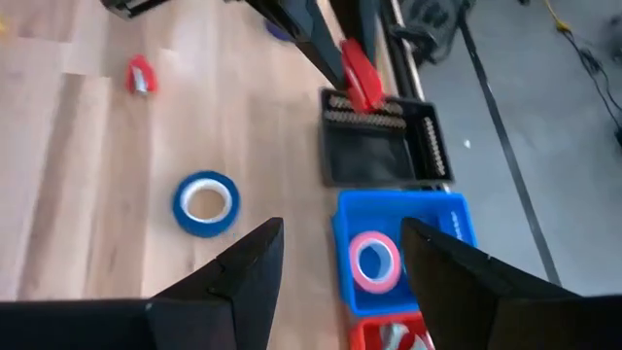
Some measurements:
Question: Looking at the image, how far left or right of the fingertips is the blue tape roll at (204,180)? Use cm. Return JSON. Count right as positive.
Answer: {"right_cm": -11.9}

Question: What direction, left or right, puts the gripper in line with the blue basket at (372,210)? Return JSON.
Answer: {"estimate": "right"}

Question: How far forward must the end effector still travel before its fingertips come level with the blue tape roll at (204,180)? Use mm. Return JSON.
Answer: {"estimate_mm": 187}

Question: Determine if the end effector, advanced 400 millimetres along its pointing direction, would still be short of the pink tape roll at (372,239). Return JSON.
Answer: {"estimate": false}

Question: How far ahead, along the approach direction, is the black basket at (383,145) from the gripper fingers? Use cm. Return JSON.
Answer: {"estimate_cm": 30.7}

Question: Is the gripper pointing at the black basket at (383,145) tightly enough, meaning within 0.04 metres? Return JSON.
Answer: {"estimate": false}

